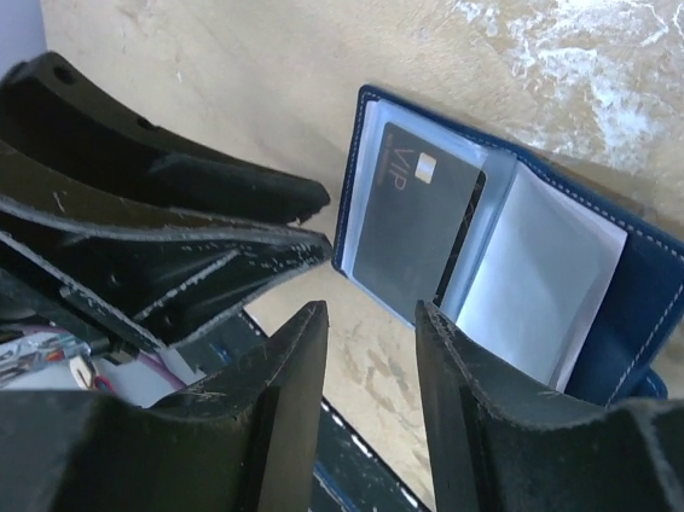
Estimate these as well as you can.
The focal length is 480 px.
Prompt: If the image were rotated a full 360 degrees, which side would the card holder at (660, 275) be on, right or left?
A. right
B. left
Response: A.

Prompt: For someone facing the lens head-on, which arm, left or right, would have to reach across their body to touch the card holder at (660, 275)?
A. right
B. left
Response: A.

